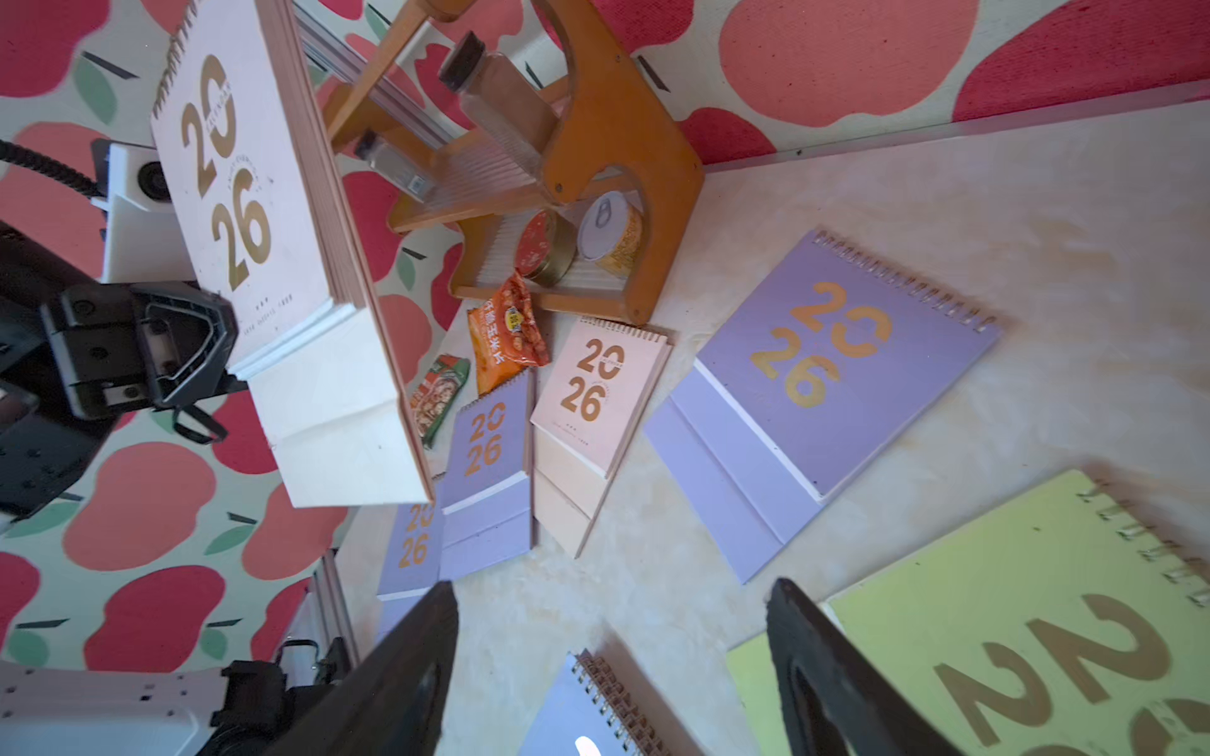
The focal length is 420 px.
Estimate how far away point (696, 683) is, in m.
0.288
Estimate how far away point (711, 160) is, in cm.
51.0
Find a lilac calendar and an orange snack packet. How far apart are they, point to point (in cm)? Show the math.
Lilac calendar: pixel (842, 348), depth ≈ 29.8 cm
Orange snack packet: pixel (506, 337), depth ≈ 55.6 cm
Gap across the image ≈ 29.9 cm
Depth gap = 55.6 − 29.8 = 25.8 cm
Total distance = √(gap across the image² + depth gap²) = √(29.9² + 25.8²) = 39.5 cm
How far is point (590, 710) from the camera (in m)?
0.299
